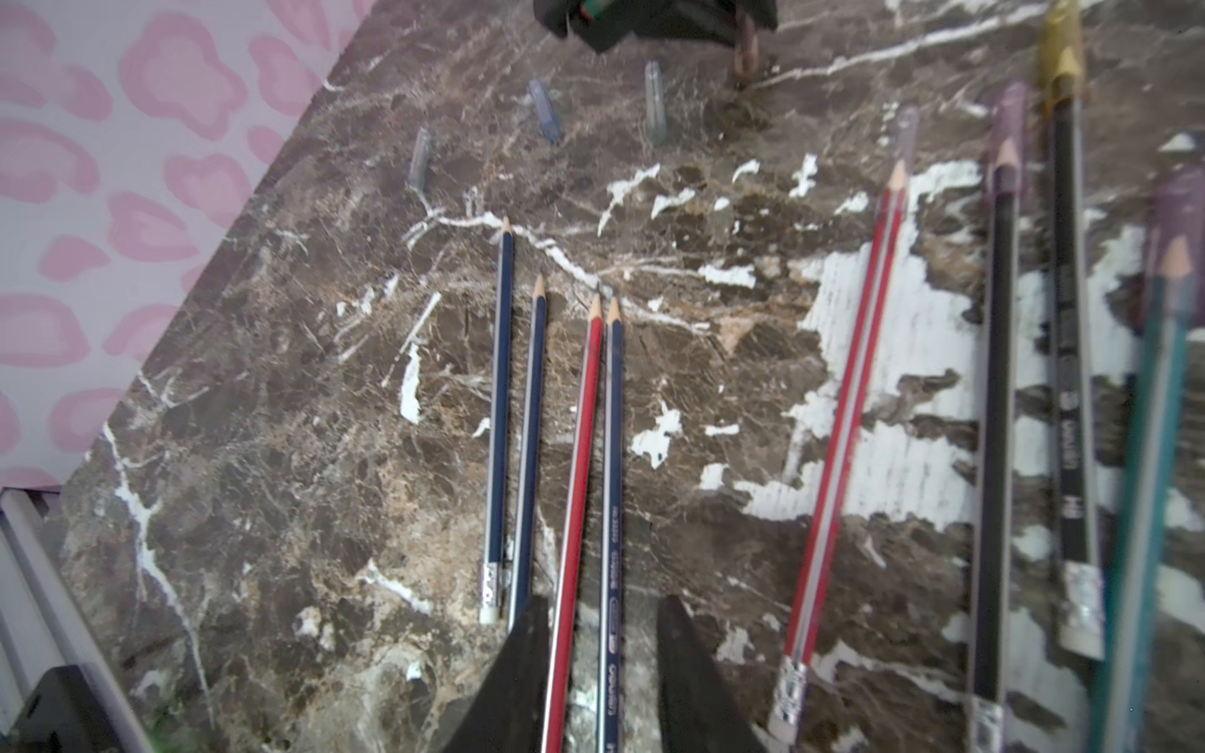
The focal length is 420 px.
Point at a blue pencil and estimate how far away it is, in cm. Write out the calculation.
Pixel: (499, 398)
Opposite edges: (489, 623), (510, 225)
Apparent size = √((510 − 489)² + (623 − 225)²) = 399 px
Physical size ≈ 17.3 cm
Depth = focal length × physical size / apparent size = 420 × 17.3 / 399 = 18.2 cm
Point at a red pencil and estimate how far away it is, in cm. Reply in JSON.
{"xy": [583, 437], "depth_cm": 16.4}
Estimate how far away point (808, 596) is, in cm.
12.1
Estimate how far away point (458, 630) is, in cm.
16.3
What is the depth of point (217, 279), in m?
0.338
